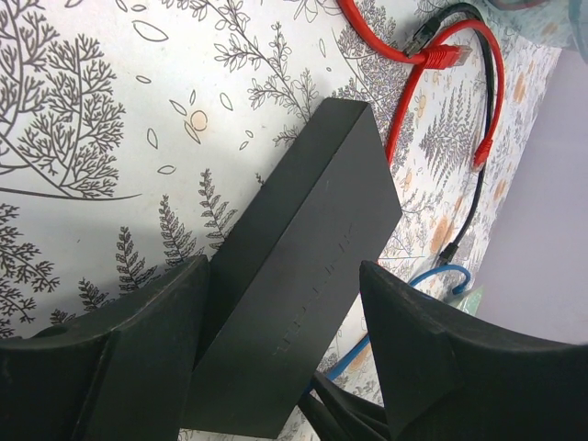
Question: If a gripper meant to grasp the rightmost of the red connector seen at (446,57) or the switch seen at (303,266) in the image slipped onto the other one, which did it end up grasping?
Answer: the switch

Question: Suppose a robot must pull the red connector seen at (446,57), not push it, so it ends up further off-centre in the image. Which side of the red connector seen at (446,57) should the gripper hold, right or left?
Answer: right

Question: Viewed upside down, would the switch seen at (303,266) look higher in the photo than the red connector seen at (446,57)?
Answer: yes

